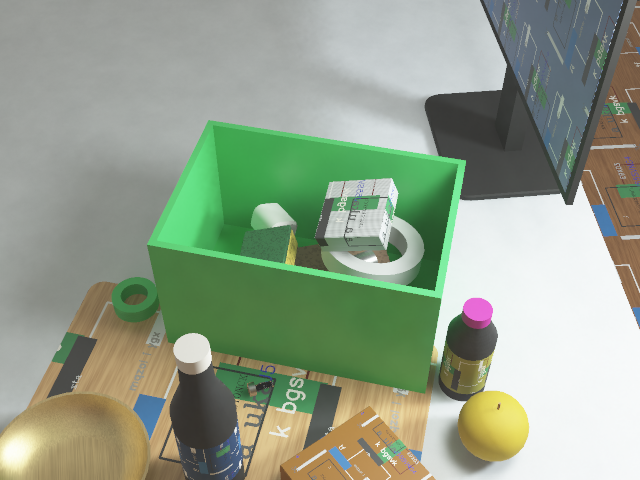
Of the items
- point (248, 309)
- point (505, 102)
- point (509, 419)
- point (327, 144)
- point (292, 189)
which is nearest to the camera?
point (509, 419)

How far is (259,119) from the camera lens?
1268 millimetres

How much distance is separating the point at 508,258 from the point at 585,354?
0.526 ft

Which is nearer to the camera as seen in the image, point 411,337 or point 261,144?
point 411,337

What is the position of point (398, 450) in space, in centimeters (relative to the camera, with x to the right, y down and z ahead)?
(7.9, 21.2, 86.8)

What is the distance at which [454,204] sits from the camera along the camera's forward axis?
0.913 meters

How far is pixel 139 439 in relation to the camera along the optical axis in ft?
2.916

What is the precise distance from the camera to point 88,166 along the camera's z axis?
3.935 feet

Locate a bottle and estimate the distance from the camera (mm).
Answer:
[468,350], 880 mm

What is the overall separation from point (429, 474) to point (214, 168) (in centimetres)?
43.5

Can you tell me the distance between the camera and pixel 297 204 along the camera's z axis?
3.488ft

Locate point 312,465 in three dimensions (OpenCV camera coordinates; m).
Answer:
(-0.007, 0.224, 0.857)

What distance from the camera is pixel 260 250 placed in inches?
37.89

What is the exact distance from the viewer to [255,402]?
0.947 meters

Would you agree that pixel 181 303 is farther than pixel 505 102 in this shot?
No

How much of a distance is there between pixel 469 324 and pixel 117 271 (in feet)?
1.487

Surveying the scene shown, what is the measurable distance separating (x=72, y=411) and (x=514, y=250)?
56.7 cm

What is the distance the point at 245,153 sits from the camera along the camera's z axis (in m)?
1.020
